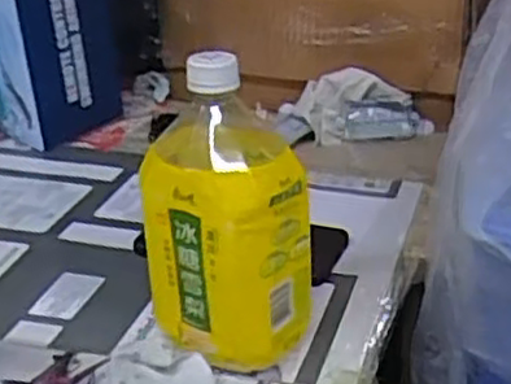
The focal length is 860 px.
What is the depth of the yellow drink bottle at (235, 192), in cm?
56.4
